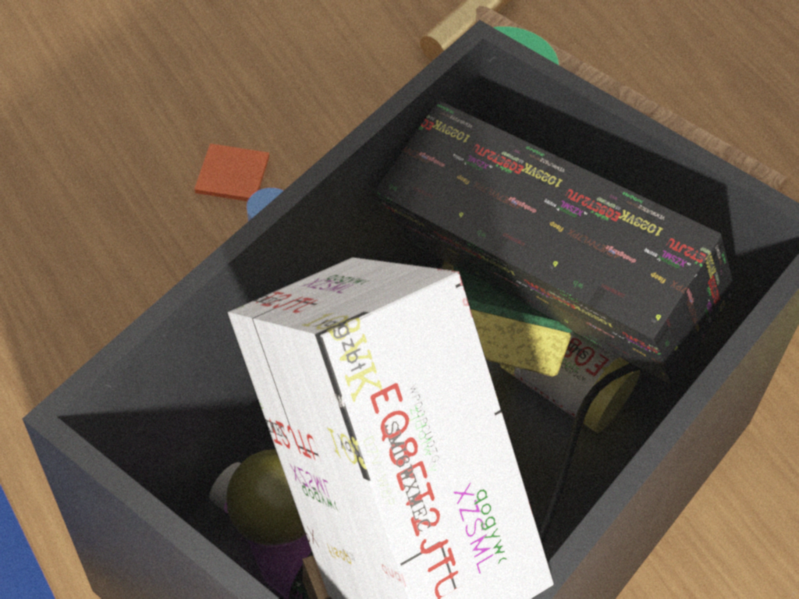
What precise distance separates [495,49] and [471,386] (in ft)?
1.02

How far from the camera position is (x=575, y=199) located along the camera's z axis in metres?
0.76

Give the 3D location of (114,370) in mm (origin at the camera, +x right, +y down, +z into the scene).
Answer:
(-148, 37, 686)

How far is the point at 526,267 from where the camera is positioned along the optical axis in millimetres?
748

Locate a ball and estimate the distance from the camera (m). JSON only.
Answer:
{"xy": [264, 501], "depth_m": 0.752}

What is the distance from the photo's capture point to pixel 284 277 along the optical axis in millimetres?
788

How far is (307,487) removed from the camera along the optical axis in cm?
63.8

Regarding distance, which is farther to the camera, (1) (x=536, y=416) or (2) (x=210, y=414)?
(1) (x=536, y=416)

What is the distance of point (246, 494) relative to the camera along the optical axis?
0.76m

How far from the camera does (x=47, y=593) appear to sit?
1526mm

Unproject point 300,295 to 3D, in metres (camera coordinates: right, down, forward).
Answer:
(-0.047, -0.002, 0.626)

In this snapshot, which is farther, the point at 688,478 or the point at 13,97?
the point at 13,97

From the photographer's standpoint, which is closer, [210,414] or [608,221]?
[608,221]

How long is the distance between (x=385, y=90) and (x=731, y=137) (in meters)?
0.29

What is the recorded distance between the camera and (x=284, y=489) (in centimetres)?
75.4

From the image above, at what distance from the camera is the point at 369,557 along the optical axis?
60.3 cm

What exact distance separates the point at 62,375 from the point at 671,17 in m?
0.61

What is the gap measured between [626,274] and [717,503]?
0.791 feet

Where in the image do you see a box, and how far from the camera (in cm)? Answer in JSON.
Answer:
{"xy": [560, 239], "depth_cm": 74.8}
